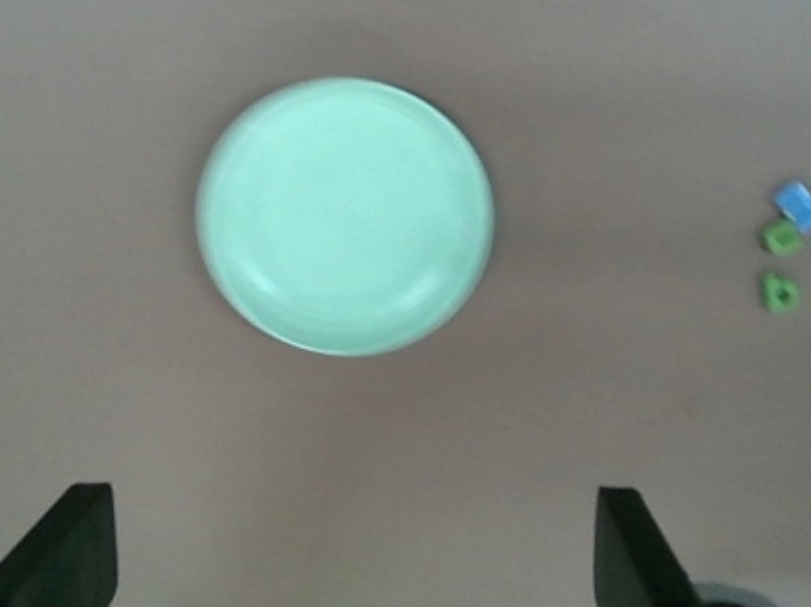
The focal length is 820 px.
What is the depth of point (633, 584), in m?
0.124
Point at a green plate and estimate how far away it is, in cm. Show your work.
Pixel: (345, 196)
Opposite edges: (198, 216), (492, 216)
Size in the image = 492 - 198 = 294 px
Actual size ≈ 20.5 cm
Depth = focal length * actual size / size in the image = 820 * 20.5 / 294 = 57.2 cm
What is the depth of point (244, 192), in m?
0.577
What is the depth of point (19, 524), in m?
0.636
